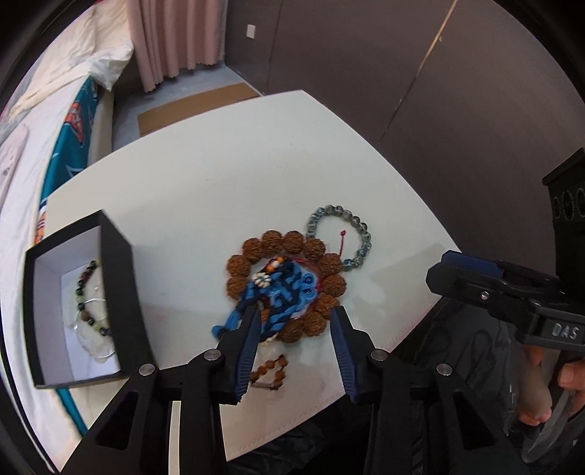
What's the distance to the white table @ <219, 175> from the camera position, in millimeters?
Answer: ~214 mm
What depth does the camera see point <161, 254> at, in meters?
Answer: ~0.172 m
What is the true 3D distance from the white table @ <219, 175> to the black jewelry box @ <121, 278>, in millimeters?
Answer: ~139 mm
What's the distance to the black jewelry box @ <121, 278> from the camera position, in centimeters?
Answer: ~12.9 cm
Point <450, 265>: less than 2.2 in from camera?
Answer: No
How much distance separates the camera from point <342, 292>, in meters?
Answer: ~0.169 m
